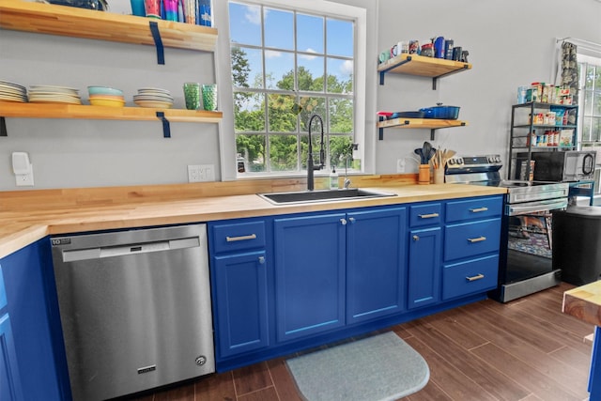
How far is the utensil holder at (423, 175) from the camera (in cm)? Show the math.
Opposite edges: (424, 164), (424, 184)
Actual span: about 17.9 cm
Span in the image = 184 - 164 = 20 px
Focal length: about 300 px
Depth = focal length * actual span / span in the image = 300 * 17.9 / 20 = 268.5 cm
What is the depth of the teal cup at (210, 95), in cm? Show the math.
Opposite edges: (209, 84), (209, 111)
Actual span: about 15.7 cm
Span in the image = 111 - 84 = 27 px
Depth = focal length * actual span / span in the image = 300 * 15.7 / 27 = 174.4 cm
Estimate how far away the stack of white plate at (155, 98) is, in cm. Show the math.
Opposite edges: (133, 96), (173, 99)
Actual span: about 22.5 cm
Span in the image = sqrt((173 - 133)^2 + (99 - 96)^2) = 40 px
Depth = focal length * actual span / span in the image = 300 * 22.5 / 40 = 168.8 cm
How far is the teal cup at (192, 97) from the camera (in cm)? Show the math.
Opposite edges: (191, 82), (191, 110)
Actual span: about 15.8 cm
Span in the image = 110 - 82 = 28 px
Depth = focal length * actual span / span in the image = 300 * 15.8 / 28 = 169.3 cm
